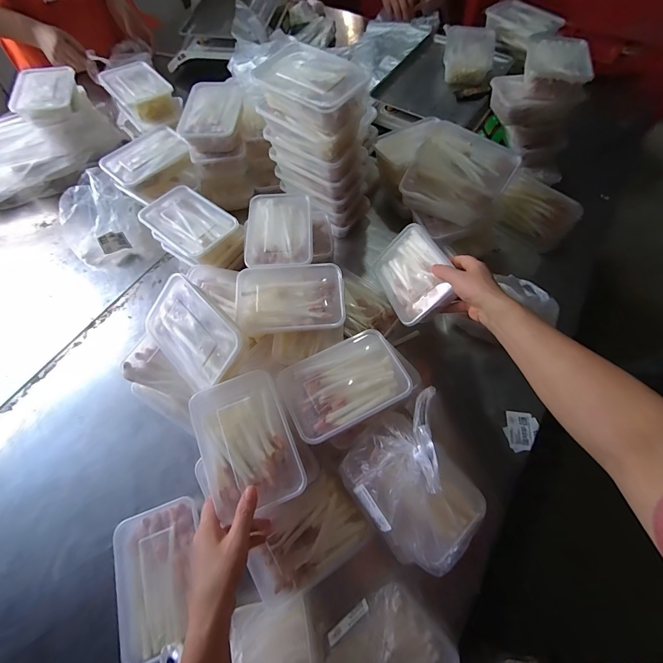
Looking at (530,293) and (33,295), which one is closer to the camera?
(530,293)

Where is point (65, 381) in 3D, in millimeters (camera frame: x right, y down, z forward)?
(-472, 88, 572)

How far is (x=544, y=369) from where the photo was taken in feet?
1.141

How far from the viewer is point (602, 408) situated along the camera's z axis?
11.91 inches

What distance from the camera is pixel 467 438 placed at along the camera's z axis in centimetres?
56.5

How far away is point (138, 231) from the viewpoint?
27.74 inches

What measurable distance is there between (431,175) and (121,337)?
0.656 meters

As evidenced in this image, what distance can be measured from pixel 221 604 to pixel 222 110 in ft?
2.491

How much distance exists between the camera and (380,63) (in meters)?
0.914

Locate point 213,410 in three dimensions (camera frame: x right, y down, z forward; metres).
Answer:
(-0.154, 0.102, 0.420)

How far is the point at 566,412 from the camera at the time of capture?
1.083 ft

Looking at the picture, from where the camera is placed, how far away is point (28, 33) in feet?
2.545

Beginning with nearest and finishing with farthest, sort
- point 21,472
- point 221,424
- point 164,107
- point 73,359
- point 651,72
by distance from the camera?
point 221,424, point 21,472, point 73,359, point 164,107, point 651,72

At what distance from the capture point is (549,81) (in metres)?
0.577

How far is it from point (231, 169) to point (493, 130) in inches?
23.71

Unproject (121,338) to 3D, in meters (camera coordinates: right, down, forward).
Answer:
(-0.399, 0.013, 0.616)

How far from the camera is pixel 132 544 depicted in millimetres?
431

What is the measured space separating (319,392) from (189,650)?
0.274 m

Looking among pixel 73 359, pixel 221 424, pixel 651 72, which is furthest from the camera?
pixel 651 72

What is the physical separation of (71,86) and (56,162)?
0.157 meters

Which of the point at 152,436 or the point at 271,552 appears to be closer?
the point at 271,552

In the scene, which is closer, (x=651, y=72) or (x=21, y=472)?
(x=21, y=472)

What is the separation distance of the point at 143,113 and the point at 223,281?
0.427m
